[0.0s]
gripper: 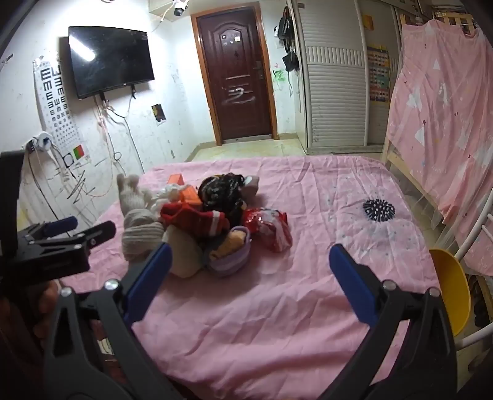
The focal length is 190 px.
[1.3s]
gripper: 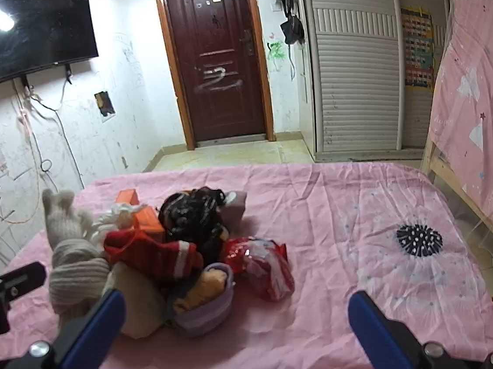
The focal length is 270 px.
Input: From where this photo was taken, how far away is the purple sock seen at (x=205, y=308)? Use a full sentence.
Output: The purple sock seen at (x=205, y=308) has a depth from the camera of 177 mm.
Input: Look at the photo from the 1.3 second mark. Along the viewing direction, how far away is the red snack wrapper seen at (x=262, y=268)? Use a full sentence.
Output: The photo places the red snack wrapper seen at (x=262, y=268) at a depth of 203 mm.
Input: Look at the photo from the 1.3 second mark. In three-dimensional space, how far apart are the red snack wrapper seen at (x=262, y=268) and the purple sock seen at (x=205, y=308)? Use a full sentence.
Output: The purple sock seen at (x=205, y=308) lies at a distance from the red snack wrapper seen at (x=262, y=268) of about 54 mm.
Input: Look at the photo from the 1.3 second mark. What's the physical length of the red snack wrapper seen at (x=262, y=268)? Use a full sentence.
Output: The longest measurement of the red snack wrapper seen at (x=262, y=268) is around 65 mm.
